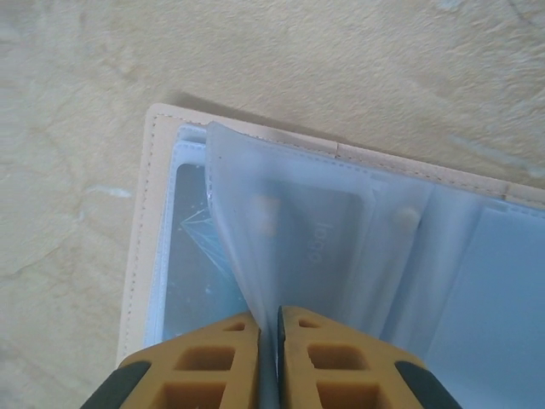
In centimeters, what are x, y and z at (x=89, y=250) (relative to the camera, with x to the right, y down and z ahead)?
(-7.0, 1.8, 12.9)

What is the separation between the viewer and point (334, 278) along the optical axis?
0.317ft

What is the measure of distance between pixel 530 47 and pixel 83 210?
147 millimetres

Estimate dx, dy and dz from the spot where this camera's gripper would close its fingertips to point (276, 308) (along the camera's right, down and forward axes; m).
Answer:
(0.001, -0.003, 0.003)

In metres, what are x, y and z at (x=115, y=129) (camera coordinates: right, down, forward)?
(-0.055, -0.025, 0.117)

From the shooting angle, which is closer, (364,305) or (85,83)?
(364,305)

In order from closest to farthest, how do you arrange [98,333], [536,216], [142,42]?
[536,216], [142,42], [98,333]

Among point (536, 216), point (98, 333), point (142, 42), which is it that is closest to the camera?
point (536, 216)

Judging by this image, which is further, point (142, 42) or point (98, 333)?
point (98, 333)

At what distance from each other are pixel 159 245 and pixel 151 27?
7.3 centimetres

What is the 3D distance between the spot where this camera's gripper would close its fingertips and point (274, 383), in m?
0.021

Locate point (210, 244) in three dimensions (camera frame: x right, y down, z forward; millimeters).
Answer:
(-19, 14, 107)

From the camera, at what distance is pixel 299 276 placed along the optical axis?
0.098 m

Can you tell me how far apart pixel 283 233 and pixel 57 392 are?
133mm

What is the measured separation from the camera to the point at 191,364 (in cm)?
7.1

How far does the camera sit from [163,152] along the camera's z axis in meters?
0.113

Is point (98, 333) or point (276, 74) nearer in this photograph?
point (276, 74)

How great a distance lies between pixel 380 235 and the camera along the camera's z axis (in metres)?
0.092

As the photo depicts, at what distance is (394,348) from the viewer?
69 mm

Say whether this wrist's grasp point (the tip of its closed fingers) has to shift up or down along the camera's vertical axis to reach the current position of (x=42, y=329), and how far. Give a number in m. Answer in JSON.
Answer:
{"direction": "down", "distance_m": 0.021}

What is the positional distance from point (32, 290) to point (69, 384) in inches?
1.73

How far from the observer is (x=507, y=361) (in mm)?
89

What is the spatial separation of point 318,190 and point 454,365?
6.2 cm

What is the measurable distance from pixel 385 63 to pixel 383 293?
0.063m

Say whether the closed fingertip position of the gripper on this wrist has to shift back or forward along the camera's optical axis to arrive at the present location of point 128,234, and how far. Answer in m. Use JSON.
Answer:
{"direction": "forward", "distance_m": 0.029}

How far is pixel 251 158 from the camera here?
0.096 metres

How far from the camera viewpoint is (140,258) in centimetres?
12.3
